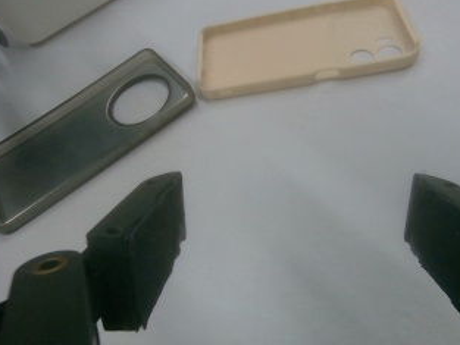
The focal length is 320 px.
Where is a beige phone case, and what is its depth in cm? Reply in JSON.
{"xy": [341, 40], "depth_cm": 25.7}
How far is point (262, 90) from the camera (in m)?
0.24
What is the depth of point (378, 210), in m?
0.18
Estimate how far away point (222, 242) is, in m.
0.19
